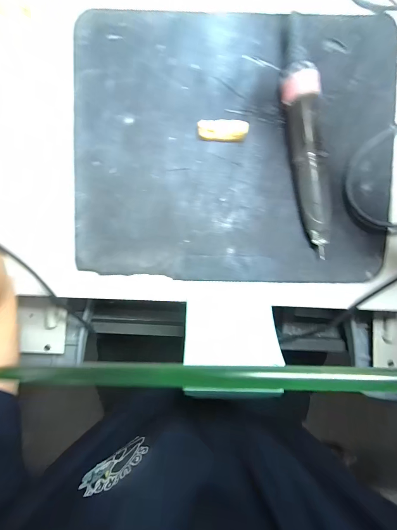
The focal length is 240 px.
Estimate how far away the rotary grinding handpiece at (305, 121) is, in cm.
21.4
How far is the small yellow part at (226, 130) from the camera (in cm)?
22.1
